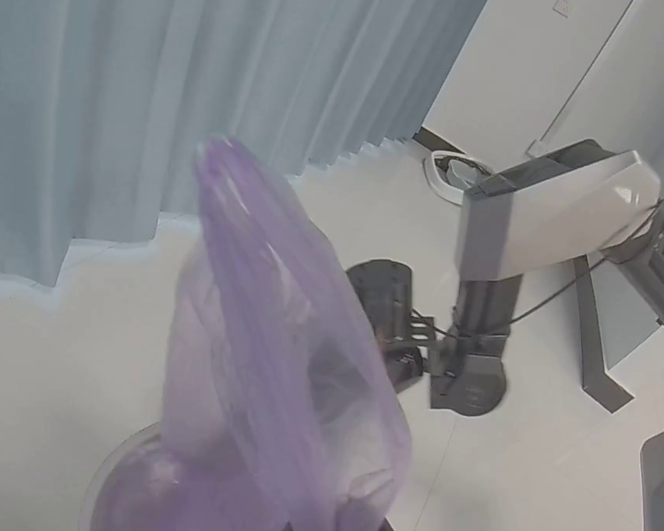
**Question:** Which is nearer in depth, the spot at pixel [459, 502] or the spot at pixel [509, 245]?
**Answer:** the spot at pixel [509, 245]

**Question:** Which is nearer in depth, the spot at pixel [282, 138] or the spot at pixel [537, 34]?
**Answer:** the spot at pixel [282, 138]

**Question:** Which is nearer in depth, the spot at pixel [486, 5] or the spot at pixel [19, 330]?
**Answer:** the spot at pixel [19, 330]

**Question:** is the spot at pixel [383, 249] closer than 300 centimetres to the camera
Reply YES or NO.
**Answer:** YES

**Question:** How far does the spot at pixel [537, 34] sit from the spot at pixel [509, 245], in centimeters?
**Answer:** 204.1 centimetres

